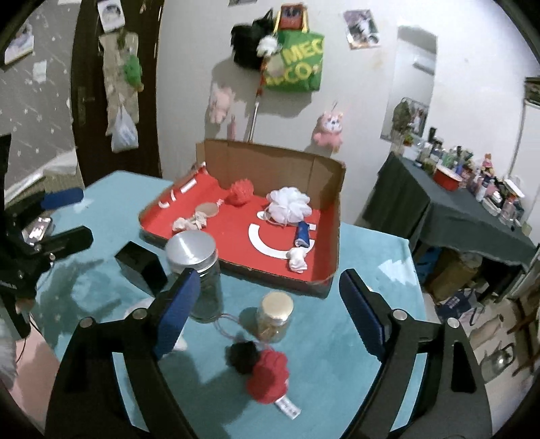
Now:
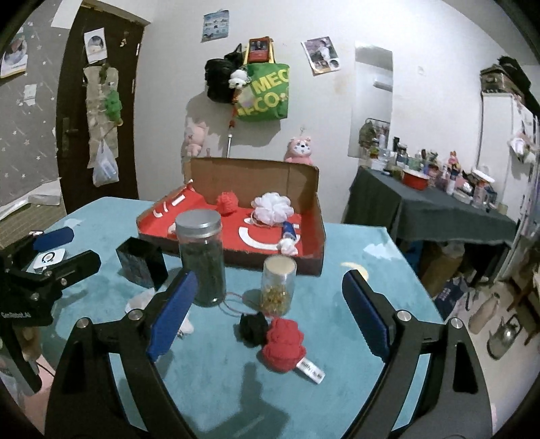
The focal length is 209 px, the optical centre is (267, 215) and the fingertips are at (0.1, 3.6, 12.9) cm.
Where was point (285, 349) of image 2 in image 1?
[268, 382]
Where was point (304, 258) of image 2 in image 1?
[312, 284]
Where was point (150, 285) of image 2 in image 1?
[148, 292]
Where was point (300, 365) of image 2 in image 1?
[278, 402]
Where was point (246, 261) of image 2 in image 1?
[250, 273]
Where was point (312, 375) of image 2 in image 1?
[288, 412]
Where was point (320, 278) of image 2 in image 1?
[324, 301]
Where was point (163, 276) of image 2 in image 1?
[162, 282]
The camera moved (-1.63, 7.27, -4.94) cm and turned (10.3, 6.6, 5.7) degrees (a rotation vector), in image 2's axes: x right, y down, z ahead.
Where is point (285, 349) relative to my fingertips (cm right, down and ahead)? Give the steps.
Match in image 1: (268, 382)
Lens distortion: too large to triangulate
Estimated depth ≈ 18.0 cm
Right of the camera ≈ 1.7 cm
Down from the camera ≈ 13.6 cm
From the fingertips = (right, down, depth) - fingertips = (1.7, 13.6, 18.0) - (0.1, 3.6, 12.9) = (1.6, 10.0, 5.1) cm
If I closed now, would that point be between the fingertips? no
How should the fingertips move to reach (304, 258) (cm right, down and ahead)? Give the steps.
Match in image 1: (312, 284)
Lens distortion: small
Corrected for the turn = (312, 284) rotated by (-10.3, -6.6, -5.7) degrees = (299, 323)
Parallax in y = 323 - 258 = 65 px
Pixels from centre = 323 - 215 = 108 px
Depth = (focal length × move down - pixels from centre × move ahead) / parallax = (209 × 7.27 - 108 × (-4.94)) / 65 = (1519.43 - (-533.52)) / 65 = 2052.95 / 65 = 31.6 cm
Right of the camera ≈ 5.7 cm
Down from the camera ≈ 6.6 cm
From the fingertips = (right, down, depth) - fingertips = (5.7, 6.6, 31.6) - (0.1, 3.6, 12.9) = (5.6, 3.0, 18.7) cm
If I closed now, would that point be between the fingertips? no
